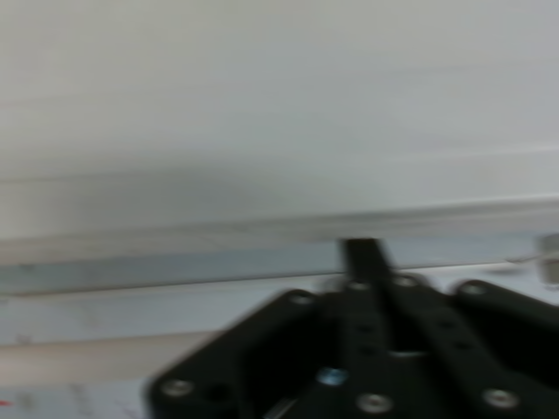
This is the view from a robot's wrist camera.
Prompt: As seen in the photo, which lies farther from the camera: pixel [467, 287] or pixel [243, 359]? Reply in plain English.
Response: My answer is pixel [467, 287].

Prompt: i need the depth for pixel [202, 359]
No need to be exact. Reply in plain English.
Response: Estimated at 117 mm.

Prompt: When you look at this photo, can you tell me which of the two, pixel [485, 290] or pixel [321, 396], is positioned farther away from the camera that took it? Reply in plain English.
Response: I think pixel [485, 290].

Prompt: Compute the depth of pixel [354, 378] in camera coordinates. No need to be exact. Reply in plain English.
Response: 102 mm.

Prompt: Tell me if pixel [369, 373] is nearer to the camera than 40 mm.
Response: no

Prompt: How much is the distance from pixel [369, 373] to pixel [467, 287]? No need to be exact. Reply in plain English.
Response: They're about 53 mm apart.

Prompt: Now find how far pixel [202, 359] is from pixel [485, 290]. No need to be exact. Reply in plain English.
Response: Just about 77 mm.

